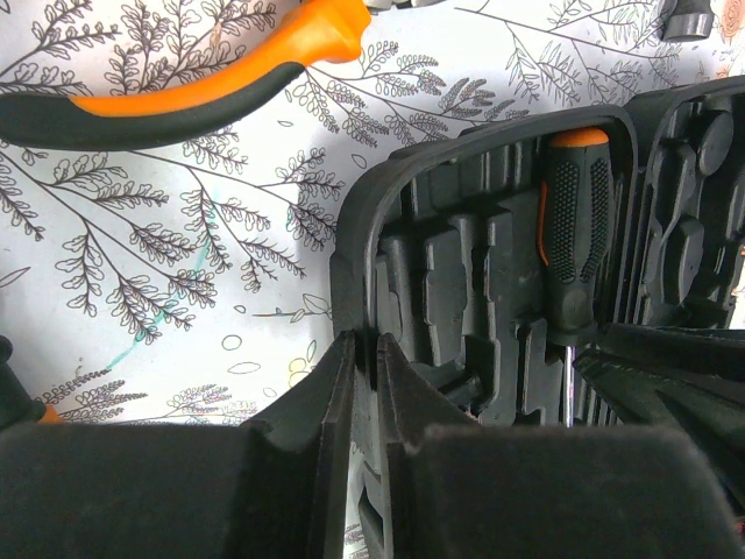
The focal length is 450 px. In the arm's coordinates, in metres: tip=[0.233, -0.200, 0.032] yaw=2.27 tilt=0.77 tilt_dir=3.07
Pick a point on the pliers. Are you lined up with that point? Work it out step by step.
Pliers: pixel (321, 29)
Where the gripper would land if lowered vertically: (328, 317)
Error right in the image ~ -0.010 m
Error up in the image ~ 0.091 m
Image right, in the arm's axes = (cos(yaw), sin(yaw)) = (cos(2.27), sin(2.27)) = (-0.644, 0.765)
Image up, in the arm's axes = (-sin(yaw), cos(yaw)) = (-0.765, -0.644)
Move = error right * image right + error up * image up = -0.010 * (-0.644, 0.765) + 0.091 * (-0.765, -0.644) = (-0.063, -0.066) m
Goal = tip + move = (0.233, -0.200) + (-0.063, -0.066) = (0.170, -0.266) m
Distance to move = sqrt((-0.063)**2 + (-0.066)**2) = 0.091 m
Lined up (within 0.02 m)? 0.091 >= 0.02, so no
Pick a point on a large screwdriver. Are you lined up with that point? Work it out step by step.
Large screwdriver: pixel (575, 221)
Where the gripper would land if lowered vertically: (328, 317)
Error right in the image ~ 0.099 m
Error up in the image ~ 0.031 m
Image right, in the arm's axes = (cos(yaw), sin(yaw)) = (cos(2.27), sin(2.27)) = (-0.644, 0.765)
Image up, in the arm's axes = (-sin(yaw), cos(yaw)) = (-0.765, -0.644)
Move = error right * image right + error up * image up = 0.099 * (-0.644, 0.765) + 0.031 * (-0.765, -0.644) = (-0.087, 0.056) m
Goal = tip + move = (0.233, -0.200) + (-0.087, 0.056) = (0.146, -0.144) m
Distance to move = sqrt((-0.087)**2 + 0.056**2) = 0.103 m
Lined up (within 0.02 m)? 0.103 >= 0.02, so no
